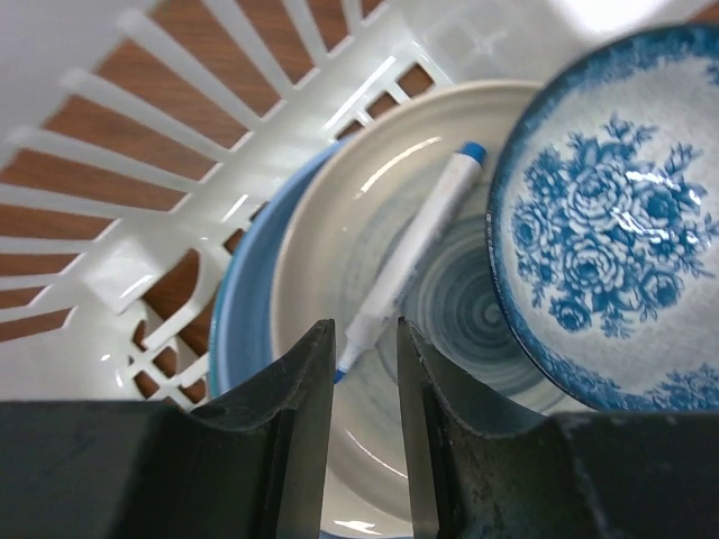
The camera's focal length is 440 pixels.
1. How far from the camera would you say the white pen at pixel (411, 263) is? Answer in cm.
I'd say 18.4 cm.
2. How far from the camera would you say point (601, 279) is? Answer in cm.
I'd say 17.6 cm.
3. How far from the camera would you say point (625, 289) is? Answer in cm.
I'd say 17.5 cm.
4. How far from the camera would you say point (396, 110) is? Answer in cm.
I'd say 16.5 cm.
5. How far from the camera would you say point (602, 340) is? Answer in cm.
I'd say 16.8 cm.
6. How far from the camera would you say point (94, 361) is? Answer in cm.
I'd say 24.9 cm.
